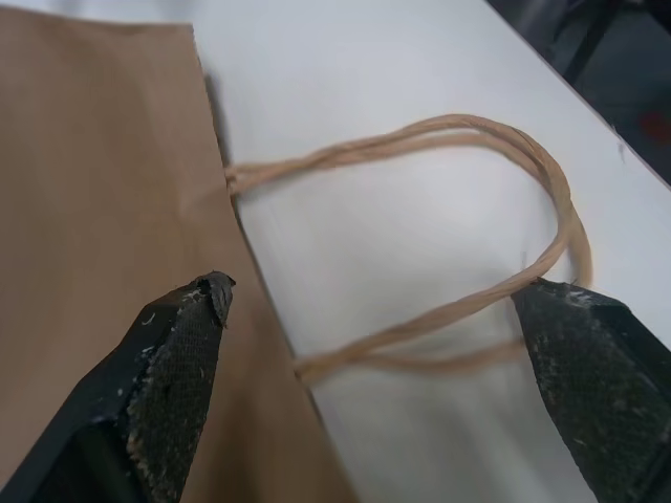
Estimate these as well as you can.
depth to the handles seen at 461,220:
12.0 cm
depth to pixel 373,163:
13.3 cm
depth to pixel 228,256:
13.1 cm
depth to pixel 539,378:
9.1 cm
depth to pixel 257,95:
15.7 cm
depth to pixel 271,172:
14.1 cm
